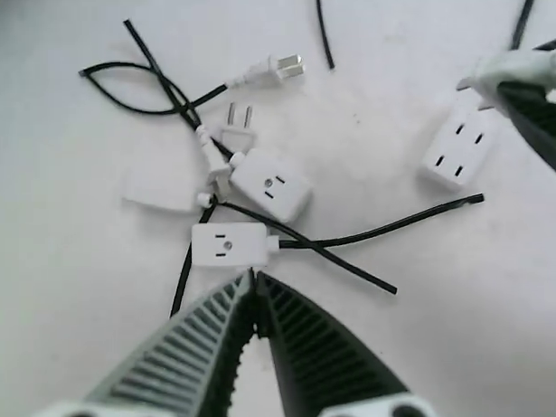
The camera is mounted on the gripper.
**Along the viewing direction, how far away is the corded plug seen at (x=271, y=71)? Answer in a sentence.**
In this image, the depth of the corded plug seen at (x=271, y=71) is roughly 0.256 metres.

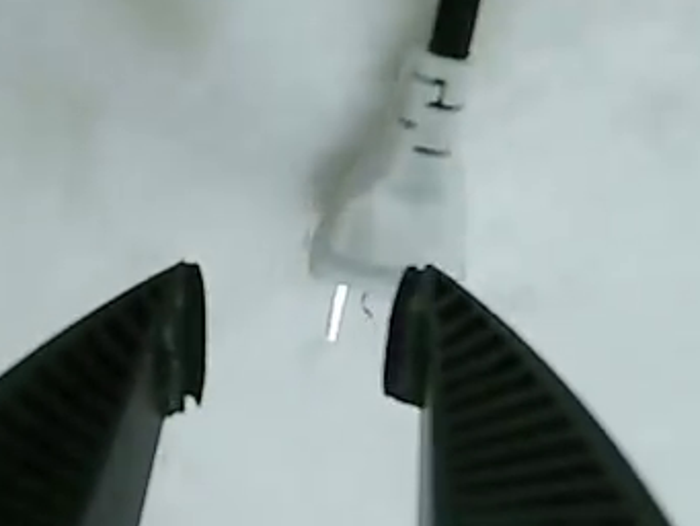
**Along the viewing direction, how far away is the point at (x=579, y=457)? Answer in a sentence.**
In this image, the depth of the point at (x=579, y=457) is roughly 0.099 metres.

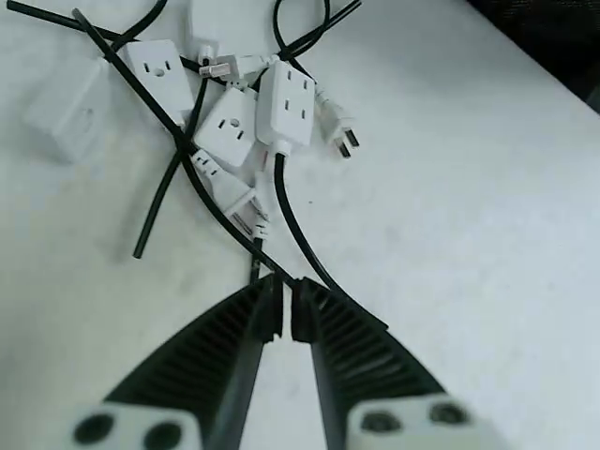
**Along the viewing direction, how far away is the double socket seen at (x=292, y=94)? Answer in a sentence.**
In this image, the depth of the double socket seen at (x=292, y=94) is roughly 0.270 metres.

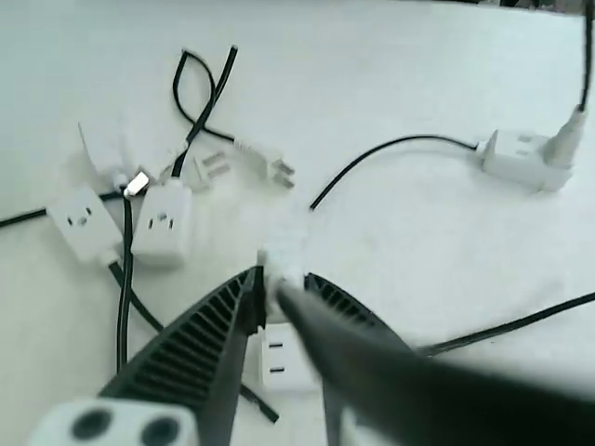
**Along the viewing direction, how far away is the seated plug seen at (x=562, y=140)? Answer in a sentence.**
In this image, the depth of the seated plug seen at (x=562, y=140) is roughly 0.249 metres.

